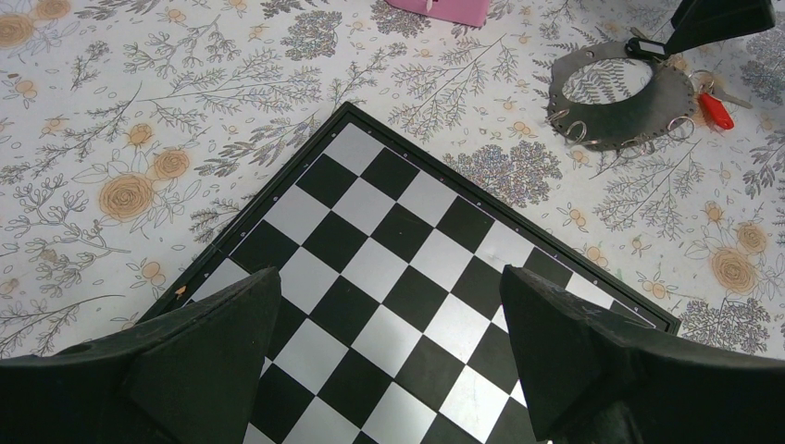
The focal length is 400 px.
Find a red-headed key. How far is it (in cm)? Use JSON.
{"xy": [712, 105], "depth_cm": 40.1}
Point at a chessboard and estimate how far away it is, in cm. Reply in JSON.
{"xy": [388, 240], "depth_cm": 29.6}
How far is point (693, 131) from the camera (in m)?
0.39
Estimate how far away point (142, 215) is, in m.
0.30
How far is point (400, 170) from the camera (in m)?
0.32
